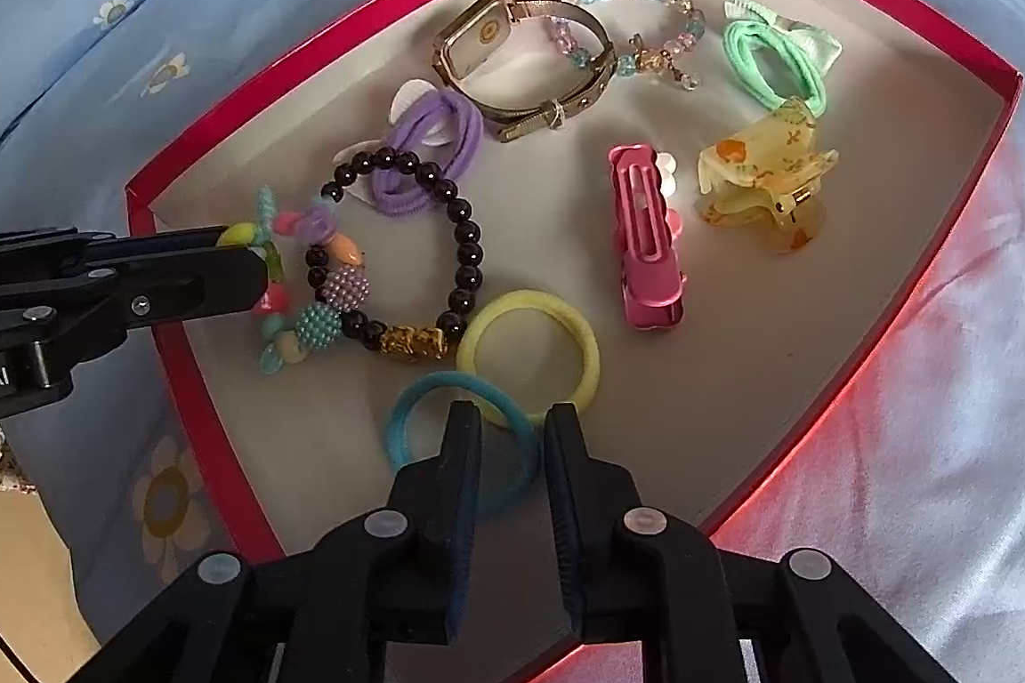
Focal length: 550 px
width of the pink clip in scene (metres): 0.017
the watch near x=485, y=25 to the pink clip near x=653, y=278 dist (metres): 0.120
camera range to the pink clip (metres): 0.131
